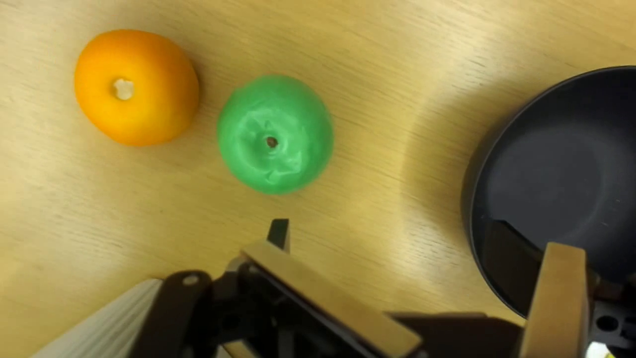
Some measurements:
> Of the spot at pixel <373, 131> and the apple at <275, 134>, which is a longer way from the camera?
I'd go with the spot at pixel <373, 131>.
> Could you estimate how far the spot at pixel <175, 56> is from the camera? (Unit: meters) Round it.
About 0.24 m.
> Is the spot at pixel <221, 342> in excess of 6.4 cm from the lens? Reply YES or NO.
YES.
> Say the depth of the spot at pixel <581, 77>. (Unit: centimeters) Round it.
21 cm, roughly.
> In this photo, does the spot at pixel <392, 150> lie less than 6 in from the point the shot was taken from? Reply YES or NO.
NO.
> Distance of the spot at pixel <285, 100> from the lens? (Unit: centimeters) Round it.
The depth is 22 cm.
